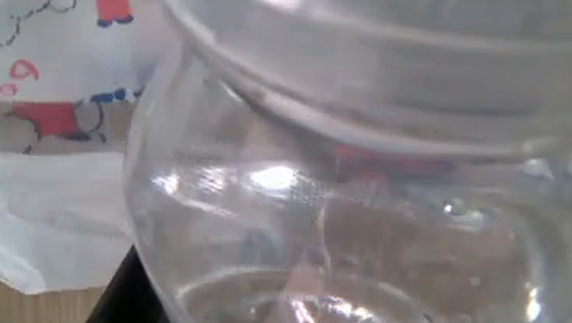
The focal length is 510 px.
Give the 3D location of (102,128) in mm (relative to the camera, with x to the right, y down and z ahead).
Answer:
(-135, -24, 373)

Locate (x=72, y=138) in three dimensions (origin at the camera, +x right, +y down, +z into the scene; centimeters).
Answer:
(-15.5, -1.7, 36.7)

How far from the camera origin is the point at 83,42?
33.5 cm

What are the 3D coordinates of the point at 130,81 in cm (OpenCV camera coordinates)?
(-11.3, -5.7, 37.1)

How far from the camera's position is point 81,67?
0.343 metres

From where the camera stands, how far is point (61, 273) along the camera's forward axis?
30.3 centimetres

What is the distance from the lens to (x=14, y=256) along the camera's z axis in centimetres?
29.3

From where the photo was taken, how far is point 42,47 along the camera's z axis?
0.321 m

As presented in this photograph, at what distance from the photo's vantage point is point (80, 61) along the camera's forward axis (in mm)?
341

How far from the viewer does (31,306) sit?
30.0 centimetres

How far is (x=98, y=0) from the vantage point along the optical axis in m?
0.328

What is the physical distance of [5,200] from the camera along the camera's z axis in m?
0.221
